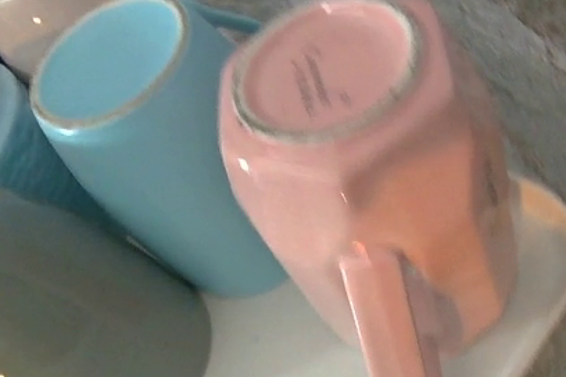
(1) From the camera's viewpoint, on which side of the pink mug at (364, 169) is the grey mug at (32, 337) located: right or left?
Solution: Left.
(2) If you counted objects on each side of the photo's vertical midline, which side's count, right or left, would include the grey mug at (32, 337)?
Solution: Left.
